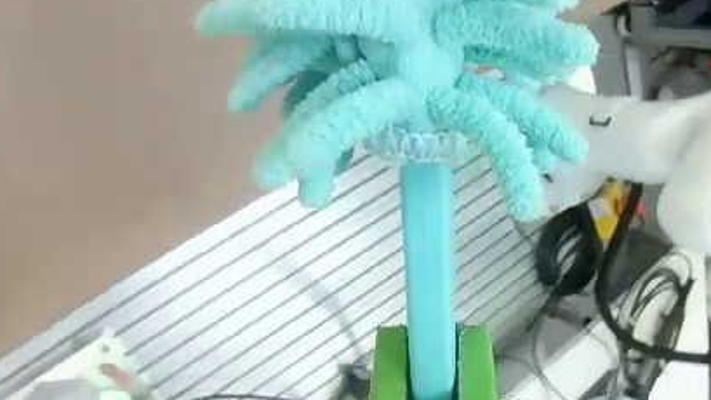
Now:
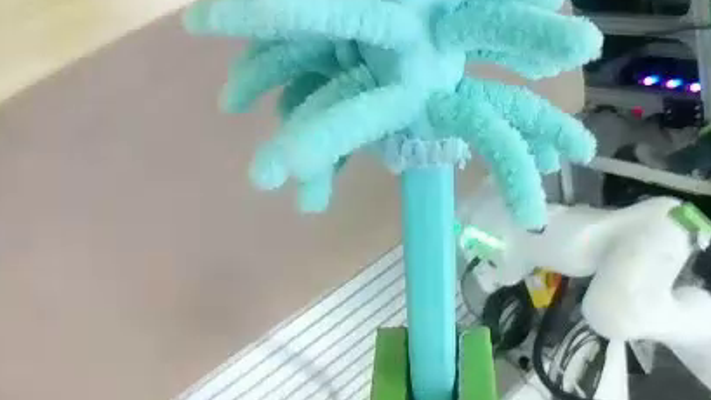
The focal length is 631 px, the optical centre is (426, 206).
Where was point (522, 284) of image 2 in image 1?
[586, 208]
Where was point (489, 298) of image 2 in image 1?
[546, 224]
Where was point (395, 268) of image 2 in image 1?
hidden
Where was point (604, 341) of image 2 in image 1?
[682, 290]
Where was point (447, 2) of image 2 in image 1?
moved
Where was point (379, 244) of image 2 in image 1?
hidden
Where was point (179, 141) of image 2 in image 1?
out of view
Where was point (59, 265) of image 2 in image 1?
out of view
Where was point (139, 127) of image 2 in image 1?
out of view
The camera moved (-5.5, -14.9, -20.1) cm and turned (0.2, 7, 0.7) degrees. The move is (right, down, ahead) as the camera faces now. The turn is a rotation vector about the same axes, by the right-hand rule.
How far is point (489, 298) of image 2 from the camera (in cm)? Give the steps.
Match in image 1: (546, 224)
Lens distortion: small
Without the rotation = (546, 224) rotated by (-0.2, -7, -0.7) degrees = (468, 225)
Shift in y = 225 - 298 = -73 px
Pixels from centre = 225 - 206 = 19 px
Depth = (focal length * move down - pixels from centre * move ahead) / shift = (631 * (-14.9) - 19 * (-20.1)) / (-73) = (-9401.9 - (-381.9)) / (-73) = -9020 / (-73) = 123.6 cm
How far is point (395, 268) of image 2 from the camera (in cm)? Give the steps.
Match in image 1: hidden, so can't triangulate
Depth: about 107.9 cm
